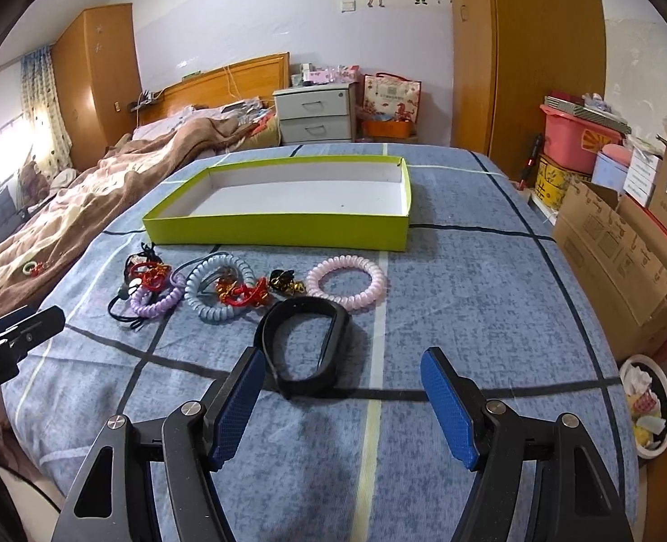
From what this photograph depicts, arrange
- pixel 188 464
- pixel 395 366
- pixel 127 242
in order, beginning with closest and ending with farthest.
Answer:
pixel 188 464
pixel 395 366
pixel 127 242

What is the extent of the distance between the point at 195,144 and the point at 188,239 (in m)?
0.77

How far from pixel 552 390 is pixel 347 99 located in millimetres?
1437

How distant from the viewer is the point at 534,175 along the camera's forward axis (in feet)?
2.87

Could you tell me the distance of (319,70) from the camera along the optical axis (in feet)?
4.82

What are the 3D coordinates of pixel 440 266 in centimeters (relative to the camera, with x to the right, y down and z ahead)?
(8.3, -0.4, 20.5)

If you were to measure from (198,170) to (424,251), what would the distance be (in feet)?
1.49

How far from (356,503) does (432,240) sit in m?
0.21

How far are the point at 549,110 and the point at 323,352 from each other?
1119 mm

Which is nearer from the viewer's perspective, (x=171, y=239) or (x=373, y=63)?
(x=171, y=239)

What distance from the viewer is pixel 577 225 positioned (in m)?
0.48

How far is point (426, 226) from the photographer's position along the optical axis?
0.812 ft

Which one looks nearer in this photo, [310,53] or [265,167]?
[265,167]

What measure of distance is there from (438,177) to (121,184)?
104.9 cm

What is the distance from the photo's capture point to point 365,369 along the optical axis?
0.15m

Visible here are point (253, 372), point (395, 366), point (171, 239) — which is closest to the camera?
point (253, 372)

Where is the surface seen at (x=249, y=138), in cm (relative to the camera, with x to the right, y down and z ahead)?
(-40.1, -62.9, 117.0)

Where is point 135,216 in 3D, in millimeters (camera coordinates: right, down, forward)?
(-311, -89, 348)

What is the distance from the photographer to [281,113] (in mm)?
1289

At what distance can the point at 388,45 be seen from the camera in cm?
129.8

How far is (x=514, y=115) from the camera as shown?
780mm

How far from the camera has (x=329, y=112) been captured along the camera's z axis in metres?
1.26
